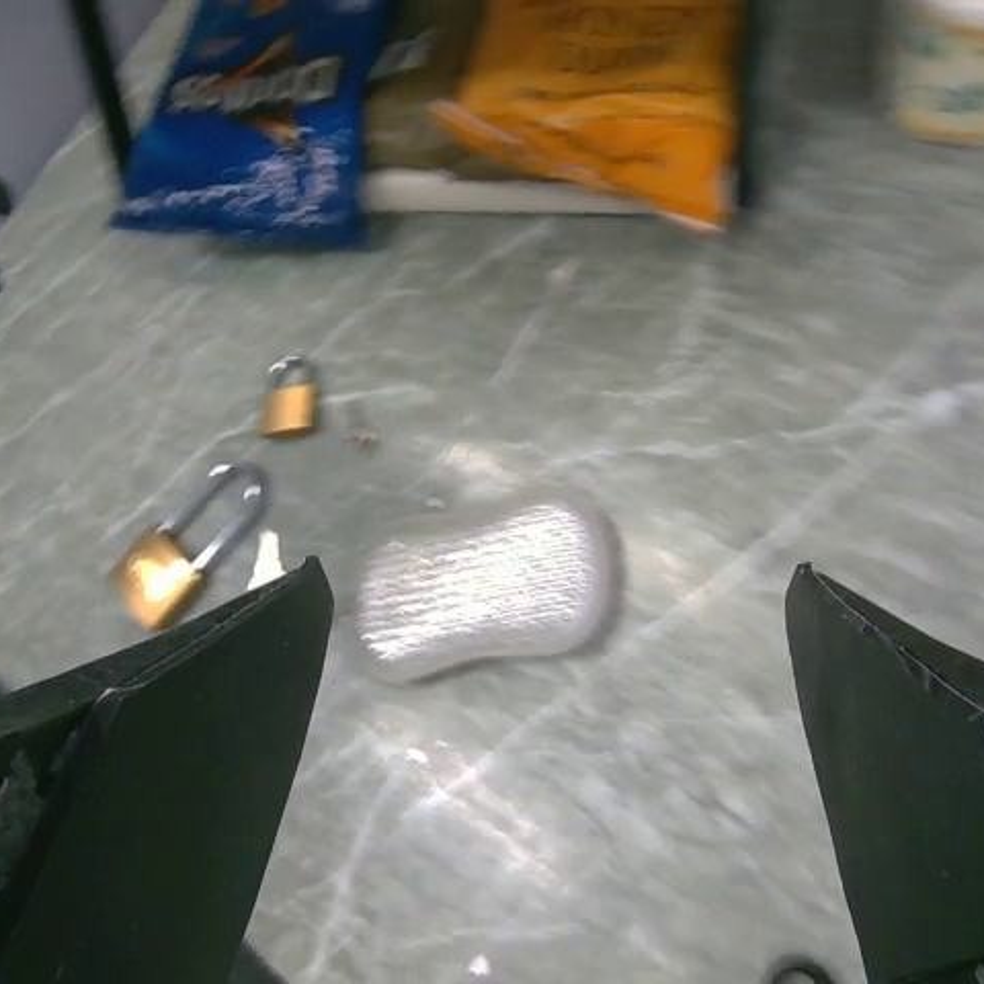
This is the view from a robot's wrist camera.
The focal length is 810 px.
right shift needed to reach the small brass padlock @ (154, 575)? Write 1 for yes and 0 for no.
0
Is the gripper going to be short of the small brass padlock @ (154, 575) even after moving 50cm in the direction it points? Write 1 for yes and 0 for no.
0
